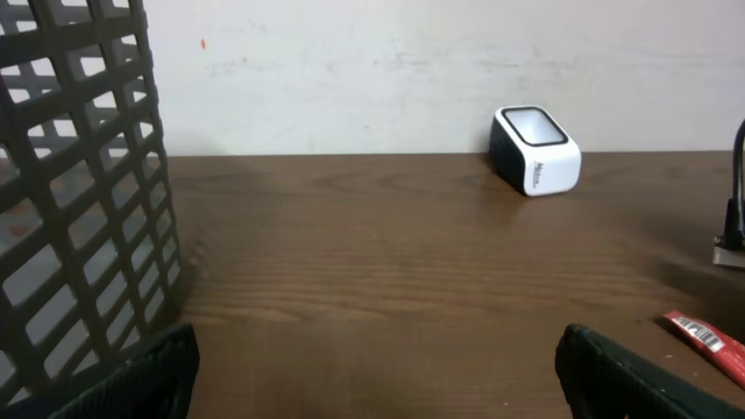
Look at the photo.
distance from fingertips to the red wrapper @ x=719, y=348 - 33.5cm
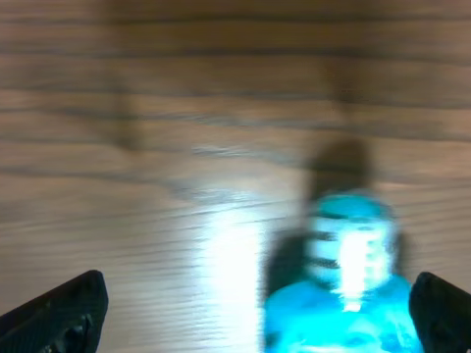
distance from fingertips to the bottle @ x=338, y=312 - 4.6cm
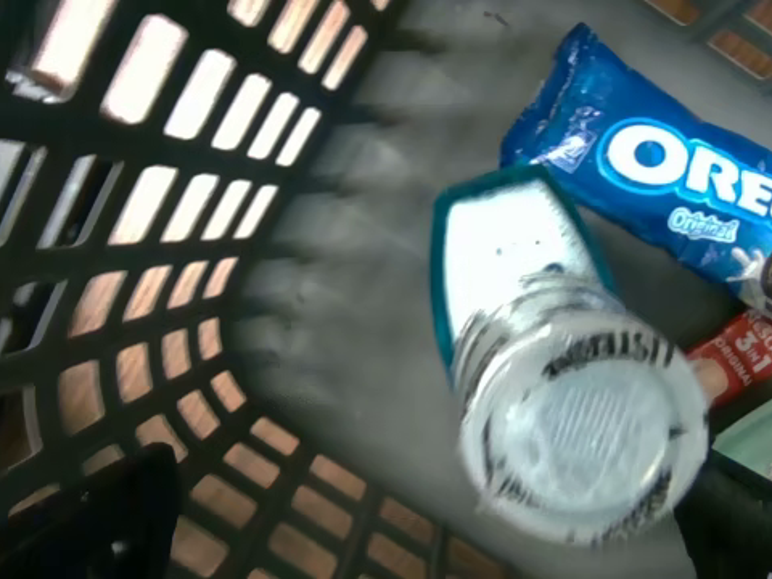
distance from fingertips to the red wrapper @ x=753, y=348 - 19.1cm
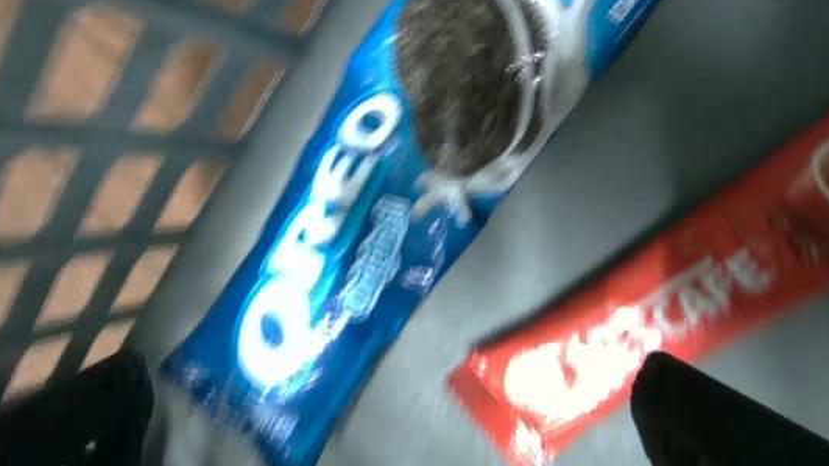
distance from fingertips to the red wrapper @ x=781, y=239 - 8.8cm
